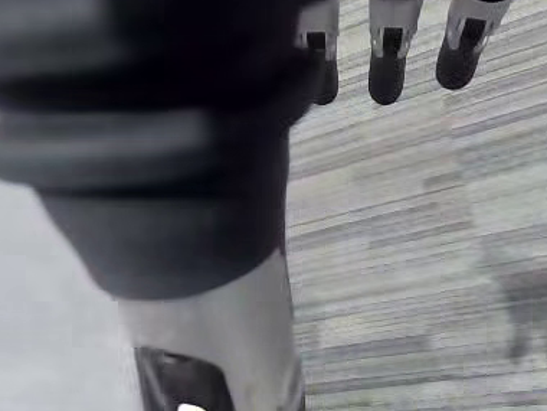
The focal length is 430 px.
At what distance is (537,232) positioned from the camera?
51.6 centimetres

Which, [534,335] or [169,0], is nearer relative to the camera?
[169,0]

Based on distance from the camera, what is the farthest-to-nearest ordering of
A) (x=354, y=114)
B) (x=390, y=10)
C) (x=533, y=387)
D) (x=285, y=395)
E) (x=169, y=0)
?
(x=354, y=114) > (x=533, y=387) > (x=390, y=10) > (x=285, y=395) > (x=169, y=0)

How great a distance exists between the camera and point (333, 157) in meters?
0.67

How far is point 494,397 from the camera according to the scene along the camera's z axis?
1.712 ft

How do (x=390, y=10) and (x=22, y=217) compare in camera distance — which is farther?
(x=22, y=217)

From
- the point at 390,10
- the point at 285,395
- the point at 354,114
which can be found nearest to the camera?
the point at 285,395

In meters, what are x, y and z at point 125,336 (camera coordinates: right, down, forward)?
(-0.232, 0.209, 0.743)

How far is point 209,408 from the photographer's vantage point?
7.1 centimetres

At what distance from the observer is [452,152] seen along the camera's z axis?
22.87 inches

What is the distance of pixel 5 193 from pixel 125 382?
1.074ft

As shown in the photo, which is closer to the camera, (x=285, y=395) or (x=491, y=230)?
(x=285, y=395)

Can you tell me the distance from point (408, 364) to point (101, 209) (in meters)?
0.60

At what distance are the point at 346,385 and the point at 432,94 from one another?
0.44 metres

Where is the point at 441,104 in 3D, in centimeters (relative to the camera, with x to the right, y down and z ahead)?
(23.8, -14.5, 59.7)

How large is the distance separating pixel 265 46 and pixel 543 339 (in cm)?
58.9

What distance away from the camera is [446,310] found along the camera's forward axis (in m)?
0.56

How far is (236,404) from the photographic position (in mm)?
71

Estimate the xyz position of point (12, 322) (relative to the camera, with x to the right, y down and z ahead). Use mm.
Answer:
(-327, 147, 608)

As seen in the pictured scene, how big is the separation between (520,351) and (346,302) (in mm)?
239

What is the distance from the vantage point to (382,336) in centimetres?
60.3

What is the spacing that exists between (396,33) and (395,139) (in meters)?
0.50

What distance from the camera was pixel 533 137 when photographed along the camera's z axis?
53.0cm
